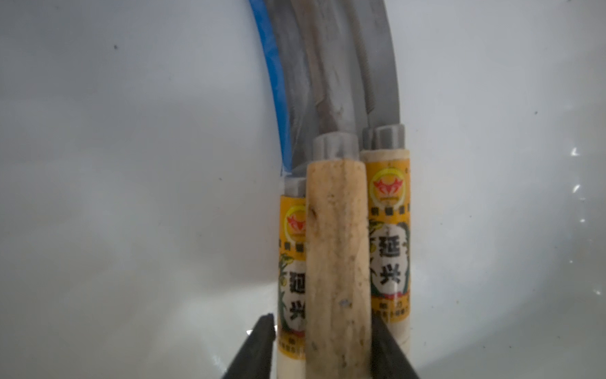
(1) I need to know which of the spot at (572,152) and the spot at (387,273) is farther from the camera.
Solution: spot at (572,152)
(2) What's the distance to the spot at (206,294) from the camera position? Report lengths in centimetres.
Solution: 11.3
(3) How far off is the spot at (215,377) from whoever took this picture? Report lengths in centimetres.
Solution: 12.1
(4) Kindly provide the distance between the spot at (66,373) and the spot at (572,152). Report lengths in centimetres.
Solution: 26.2
